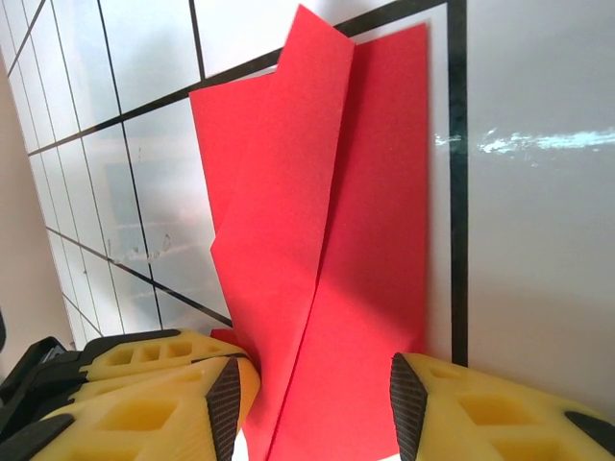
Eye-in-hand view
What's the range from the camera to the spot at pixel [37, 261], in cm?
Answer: 55.9 cm.
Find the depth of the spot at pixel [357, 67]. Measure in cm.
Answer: 9.0 cm.
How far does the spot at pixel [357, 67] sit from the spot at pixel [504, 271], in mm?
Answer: 56 mm.
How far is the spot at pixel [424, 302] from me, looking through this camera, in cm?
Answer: 9.2 cm.
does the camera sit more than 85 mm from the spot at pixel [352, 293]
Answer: Yes.
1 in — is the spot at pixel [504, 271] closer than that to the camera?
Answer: No.
